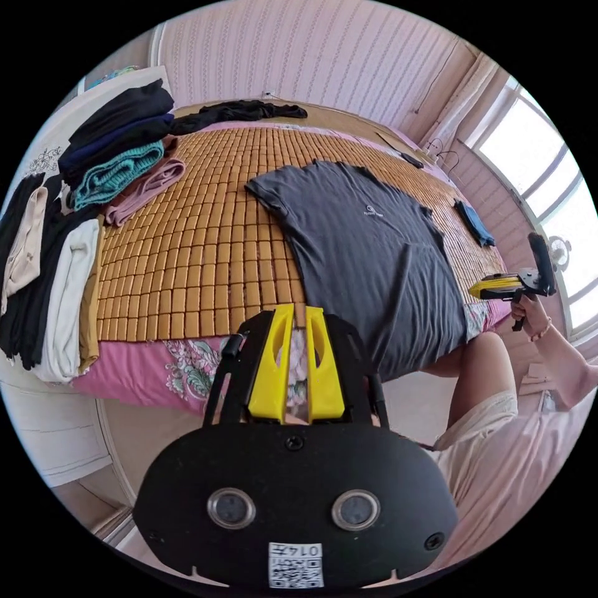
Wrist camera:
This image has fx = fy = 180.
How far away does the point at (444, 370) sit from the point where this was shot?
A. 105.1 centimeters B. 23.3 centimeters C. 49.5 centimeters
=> C
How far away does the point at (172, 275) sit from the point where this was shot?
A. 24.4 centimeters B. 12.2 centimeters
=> A
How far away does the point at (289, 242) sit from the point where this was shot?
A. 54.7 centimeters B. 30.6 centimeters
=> B
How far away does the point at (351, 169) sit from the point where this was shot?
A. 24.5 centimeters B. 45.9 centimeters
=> B
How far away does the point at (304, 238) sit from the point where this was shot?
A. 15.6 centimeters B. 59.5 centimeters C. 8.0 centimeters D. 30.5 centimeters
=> D
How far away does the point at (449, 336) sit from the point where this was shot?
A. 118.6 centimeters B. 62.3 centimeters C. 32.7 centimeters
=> C
